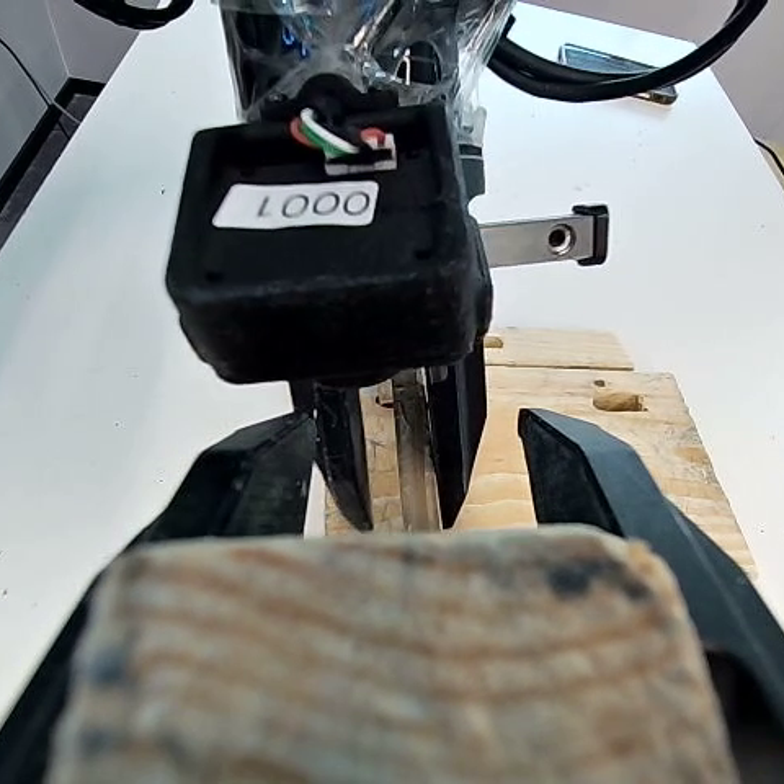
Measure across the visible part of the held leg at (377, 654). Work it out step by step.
Actual span ≈ 6.7 cm
Edge pixels: (74, 654), (703, 654)
Apparent span = 703 − 74 = 629 px
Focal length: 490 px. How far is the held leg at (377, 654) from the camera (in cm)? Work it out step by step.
Distance = focal length × actual span / apparent span = 490 × 6.7 / 629 = 5.2 cm
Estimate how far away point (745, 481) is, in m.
0.32
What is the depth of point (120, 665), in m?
0.05
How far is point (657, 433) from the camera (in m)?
0.33
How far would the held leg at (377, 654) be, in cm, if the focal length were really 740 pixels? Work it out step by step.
Distance = focal length × actual span / apparent span = 740 × 6.7 / 629 = 7.9 cm
